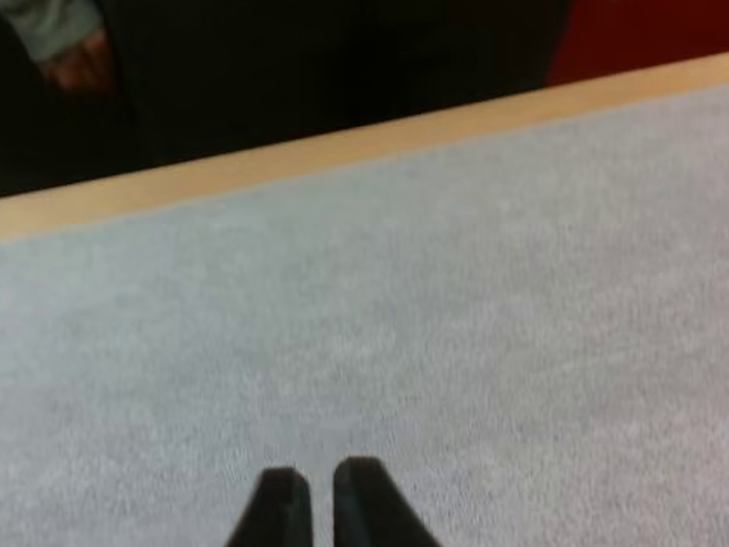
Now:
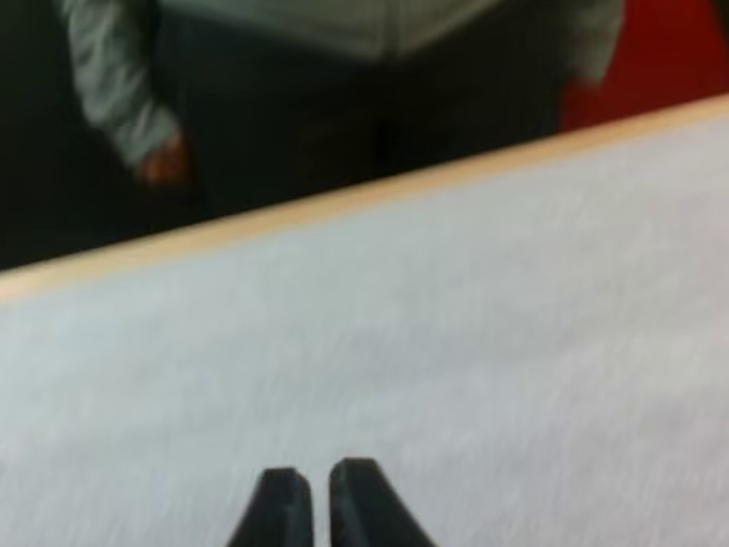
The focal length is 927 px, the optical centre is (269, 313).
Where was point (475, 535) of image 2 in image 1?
out of view
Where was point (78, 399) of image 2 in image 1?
out of view
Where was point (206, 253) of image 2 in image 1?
[140, 219]
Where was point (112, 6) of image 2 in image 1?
out of view
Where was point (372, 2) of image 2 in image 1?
out of view
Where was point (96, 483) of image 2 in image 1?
out of view
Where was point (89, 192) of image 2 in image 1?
out of view
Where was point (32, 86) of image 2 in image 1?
out of view
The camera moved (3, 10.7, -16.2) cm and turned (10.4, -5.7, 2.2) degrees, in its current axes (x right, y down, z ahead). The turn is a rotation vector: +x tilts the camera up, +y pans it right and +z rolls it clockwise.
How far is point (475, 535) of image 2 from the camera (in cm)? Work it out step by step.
Match in image 1: out of view, so can't triangulate
Estimated depth ≈ 44.4 cm
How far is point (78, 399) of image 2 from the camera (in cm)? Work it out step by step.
Match in image 1: out of view, so can't triangulate
Estimated depth ≈ 65.3 cm
